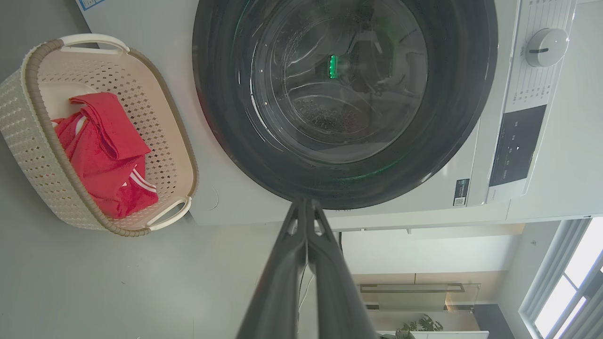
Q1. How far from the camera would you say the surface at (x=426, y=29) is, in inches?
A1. 13.7 inches

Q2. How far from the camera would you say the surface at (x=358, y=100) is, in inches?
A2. 16.8 inches

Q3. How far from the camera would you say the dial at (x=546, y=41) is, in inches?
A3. 12.8 inches

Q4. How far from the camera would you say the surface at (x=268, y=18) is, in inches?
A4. 14.3 inches

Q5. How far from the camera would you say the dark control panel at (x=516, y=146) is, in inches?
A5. 16.8 inches

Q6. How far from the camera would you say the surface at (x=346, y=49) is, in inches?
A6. 15.7 inches

